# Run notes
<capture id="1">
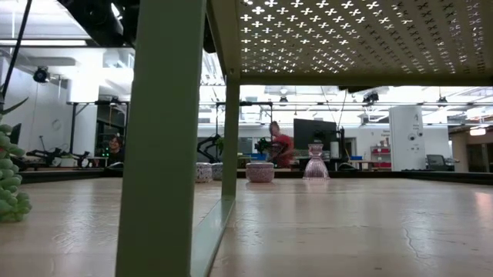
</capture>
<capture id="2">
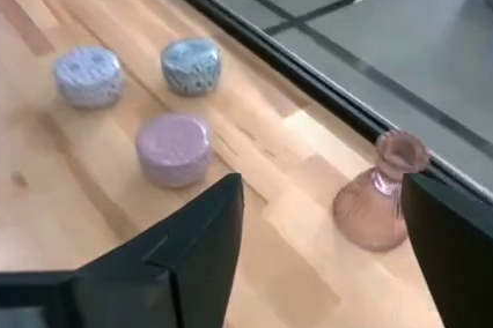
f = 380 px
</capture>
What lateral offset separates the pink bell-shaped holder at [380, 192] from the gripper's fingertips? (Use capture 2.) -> 0.054 m right
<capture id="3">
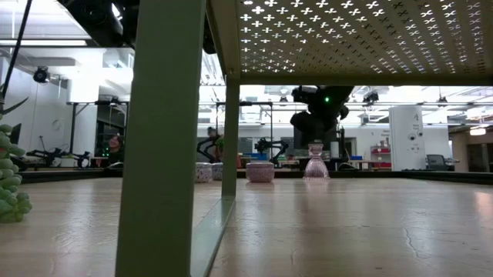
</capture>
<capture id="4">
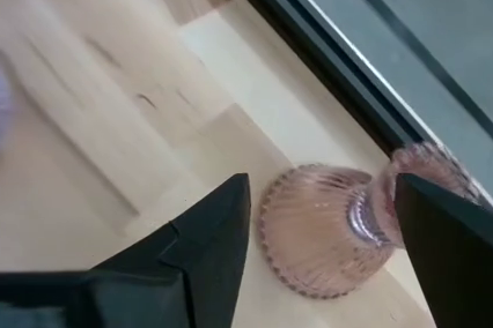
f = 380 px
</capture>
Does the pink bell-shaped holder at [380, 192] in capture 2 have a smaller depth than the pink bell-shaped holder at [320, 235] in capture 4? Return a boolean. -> False
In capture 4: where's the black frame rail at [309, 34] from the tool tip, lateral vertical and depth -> 0.002 m left, 0.030 m up, 0.129 m forward
